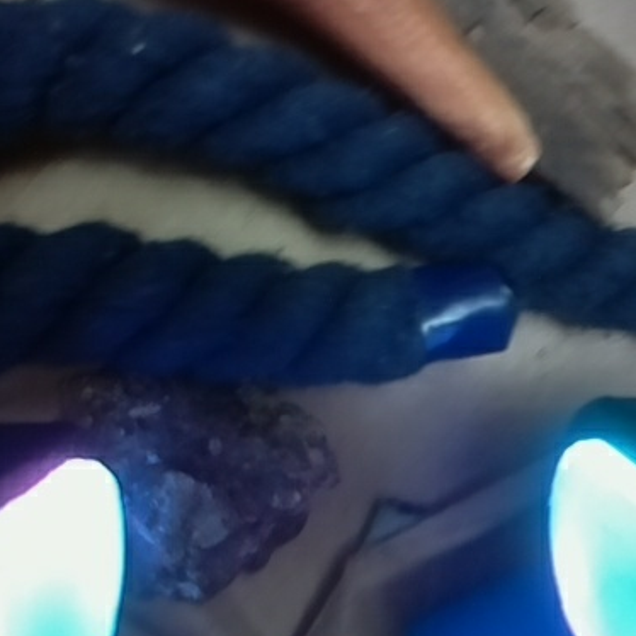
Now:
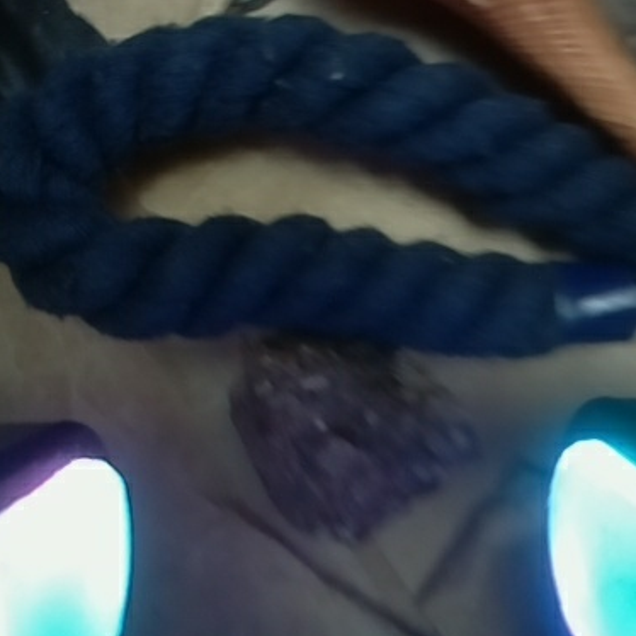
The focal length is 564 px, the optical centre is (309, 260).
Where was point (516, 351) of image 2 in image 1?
[367, 387]
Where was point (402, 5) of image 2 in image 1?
[224, 3]
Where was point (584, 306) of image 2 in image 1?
[439, 330]
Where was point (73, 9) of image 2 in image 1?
out of view
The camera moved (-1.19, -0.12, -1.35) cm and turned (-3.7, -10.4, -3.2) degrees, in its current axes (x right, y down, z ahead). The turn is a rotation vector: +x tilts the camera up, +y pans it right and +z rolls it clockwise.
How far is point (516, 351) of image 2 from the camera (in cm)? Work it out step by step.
In image 1: (367, 387)
Lens distortion: small
Corrected for the turn = (367, 387) rotated by (3.7, 10.4, 3.2) degrees = (466, 359)
Parallax in x = 466 - 516 = -50 px
Pixels from centre = 466 - 309 = 157 px
Depth = (focal length * move right - pixels from centre * move ahead) / parallax = (564 * (-1.19) - 157 * (-1.35)) / (-50) = (-671.16 - (-211.95)) / (-50) = -459.21 / (-50) = 9.2 cm
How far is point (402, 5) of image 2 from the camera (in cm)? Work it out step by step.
In image 1: (224, 3)
Lens distortion: small
Corrected for the turn = (224, 3) rotated by (3.7, 10.4, 3.2) degrees = (342, -42)
Parallax in x = 342 - 402 = -60 px
Pixels from centre = 342 - 309 = 33 px
Depth = (focal length * move right - pixels from centre * move ahead) / parallax = (564 * (-1.19) - 33 * (-1.35)) / (-60) = (-671.16 - (-44.55)) / (-60) = -626.61 / (-60) = 10.4 cm
